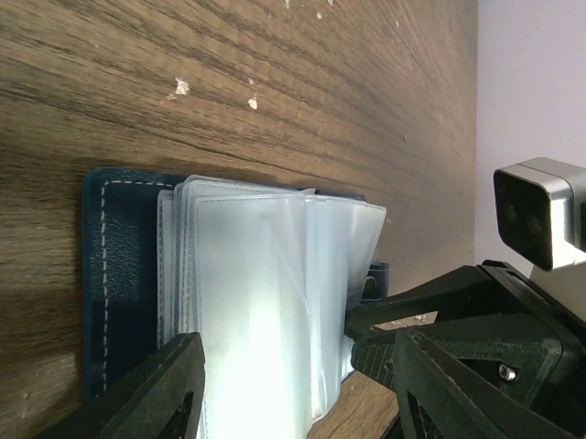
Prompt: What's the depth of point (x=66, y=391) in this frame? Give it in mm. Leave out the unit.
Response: 81

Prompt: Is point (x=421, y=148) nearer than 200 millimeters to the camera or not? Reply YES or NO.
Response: NO

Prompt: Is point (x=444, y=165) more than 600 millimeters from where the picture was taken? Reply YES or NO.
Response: NO

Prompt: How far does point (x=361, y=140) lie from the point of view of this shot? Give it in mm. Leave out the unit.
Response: 219

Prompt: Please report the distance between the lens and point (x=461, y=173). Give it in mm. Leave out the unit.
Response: 526

